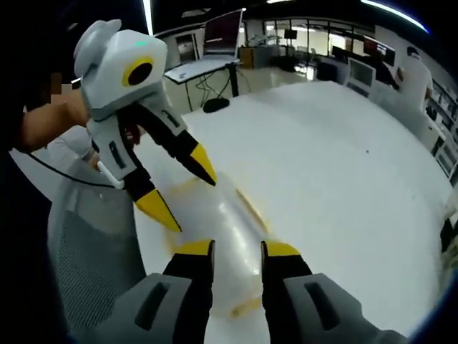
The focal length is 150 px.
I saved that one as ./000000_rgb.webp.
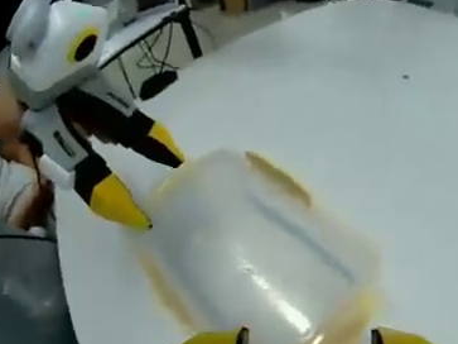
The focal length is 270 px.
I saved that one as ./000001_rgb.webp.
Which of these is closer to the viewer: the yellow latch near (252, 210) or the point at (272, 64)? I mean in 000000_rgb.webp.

yellow latch near (252, 210)

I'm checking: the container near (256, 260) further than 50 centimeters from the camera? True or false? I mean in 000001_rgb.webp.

false

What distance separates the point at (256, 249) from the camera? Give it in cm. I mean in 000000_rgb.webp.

20

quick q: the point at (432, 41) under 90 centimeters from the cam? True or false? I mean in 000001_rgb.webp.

true

